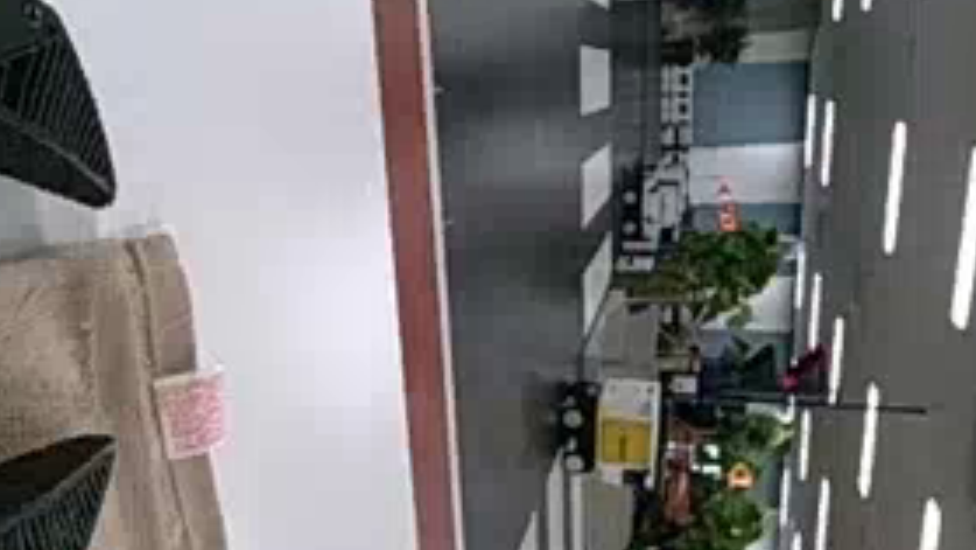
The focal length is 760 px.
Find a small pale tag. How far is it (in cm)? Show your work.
Position in the image: (190, 394)
Endpoints: (188, 376), (200, 452)
Size in the image = √((200 − 188)² + (452 − 376)²) = 77 px
True size ≈ 2.4 cm
Depth = focal length × true size ÷ size in the image = 760 × 2.4 ÷ 77 = 23.7 cm
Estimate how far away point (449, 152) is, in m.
3.154
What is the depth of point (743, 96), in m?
13.636
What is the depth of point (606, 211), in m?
7.831
